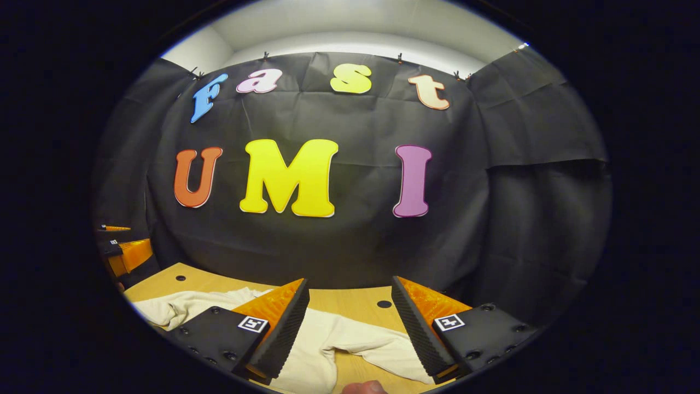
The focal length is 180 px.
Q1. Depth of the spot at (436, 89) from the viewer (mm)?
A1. The camera is 688 millimeters from the spot at (436, 89).

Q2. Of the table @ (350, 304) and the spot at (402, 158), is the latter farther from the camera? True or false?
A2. true

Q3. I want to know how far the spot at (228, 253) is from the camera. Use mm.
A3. Looks like 557 millimeters.

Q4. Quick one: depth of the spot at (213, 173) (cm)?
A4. Its depth is about 54.0 centimeters.

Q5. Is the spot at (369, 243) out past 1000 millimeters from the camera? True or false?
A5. false

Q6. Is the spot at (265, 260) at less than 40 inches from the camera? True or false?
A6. true

